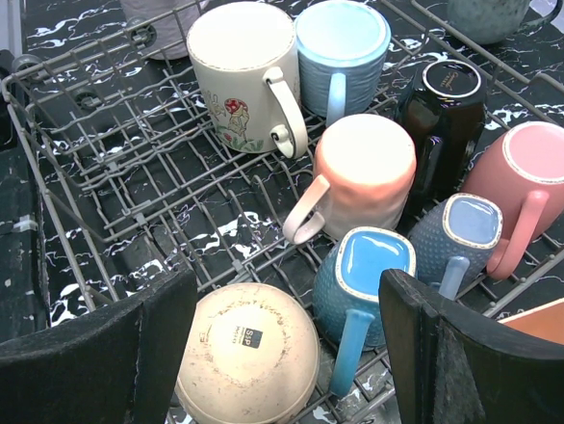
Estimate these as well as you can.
Q1. Is the target, the pink mug at pixel (529, 172), left or right of where the fingers are?
[1] right
[2] left
A1. [1]

Q2. Check the distance from my fingertips to the tan cup at pixel (246, 378).
[1] 161 mm
[2] 100 mm
A2. [2]

Q3. Sideways, where's the light blue mug at pixel (343, 36) compared to the fingertips?
[1] 48 mm left
[2] 48 mm right
A3. [2]

Q4. How far must the end effector move forward until its tips are level with the light blue mug at pixel (343, 36)?
[1] 311 mm
[2] 490 mm
A4. [1]

Q5. In gripper-forward terms, how far away is the pink mug at pixel (529, 172) from the tips?
[1] 28 mm
[2] 59 mm
[3] 122 mm
[4] 13 mm
A5. [3]

